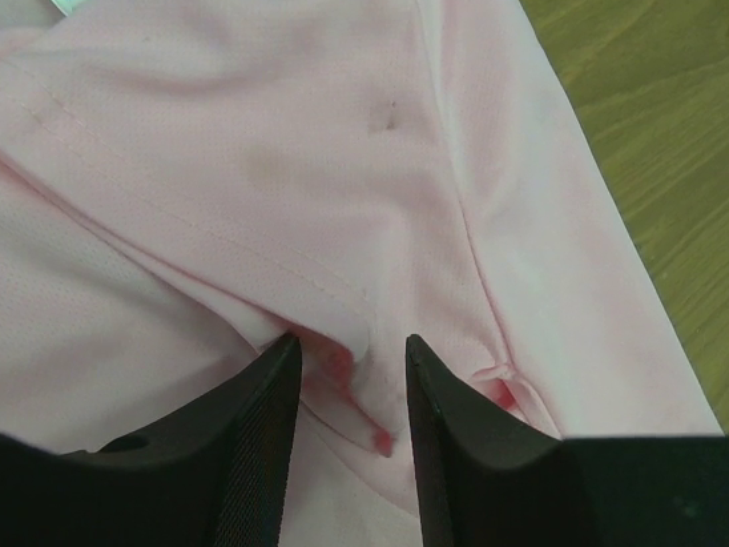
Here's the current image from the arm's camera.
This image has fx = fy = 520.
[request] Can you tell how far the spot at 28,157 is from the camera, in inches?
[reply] 5.0 inches
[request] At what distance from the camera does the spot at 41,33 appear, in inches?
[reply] 5.3 inches
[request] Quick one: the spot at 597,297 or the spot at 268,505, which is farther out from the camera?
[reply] The spot at 597,297
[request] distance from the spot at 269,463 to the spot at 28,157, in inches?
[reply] 3.8 inches
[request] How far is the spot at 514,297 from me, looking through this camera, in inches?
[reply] 7.3 inches
